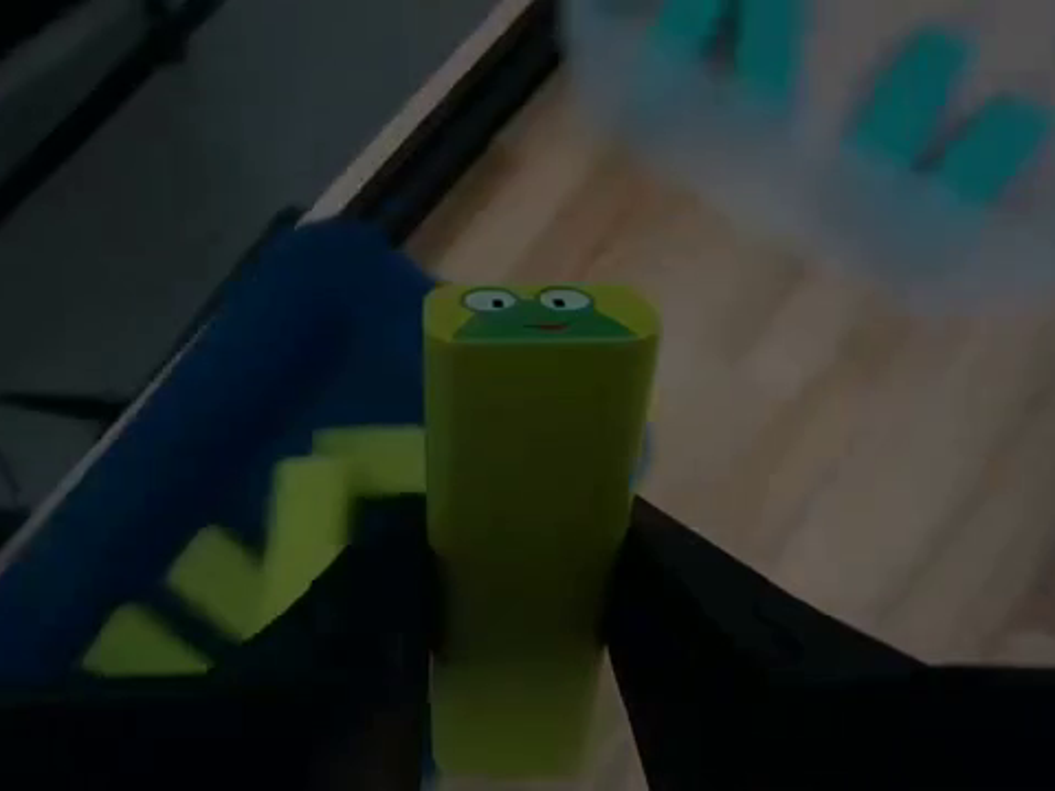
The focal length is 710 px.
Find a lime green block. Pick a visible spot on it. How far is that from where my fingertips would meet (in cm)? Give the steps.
Where the fingertips would meet: pixel (523, 526), depth ≈ 11.0 cm
Lime green block: pixel (535, 484), depth ≈ 8.5 cm
Forward = object depth - fingertip depth = 8.5 - 11.0 = -2.5 cm
Right of the fingertips ≈ -0.1 cm
Down from the fingertips ≈ -0.9 cm
Total distance = √(forward² + right² + down²) = √((-2.5)² + (-0.1)² + (-0.9)²) = 2.7 cm
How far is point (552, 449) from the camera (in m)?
0.082
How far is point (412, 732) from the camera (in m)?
0.075
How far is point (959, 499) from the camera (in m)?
0.246
